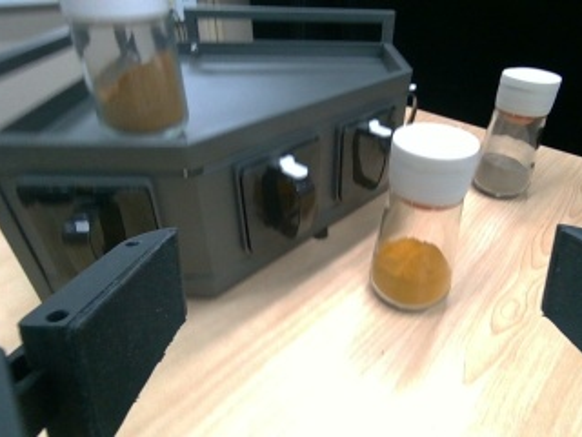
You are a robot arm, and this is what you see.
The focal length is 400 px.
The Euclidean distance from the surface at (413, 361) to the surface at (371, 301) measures 6.1 centimetres.
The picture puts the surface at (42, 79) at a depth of 133.6 centimetres.
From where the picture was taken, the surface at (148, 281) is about 8.4 centimetres away.
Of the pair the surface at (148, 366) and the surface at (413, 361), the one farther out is the surface at (413, 361).
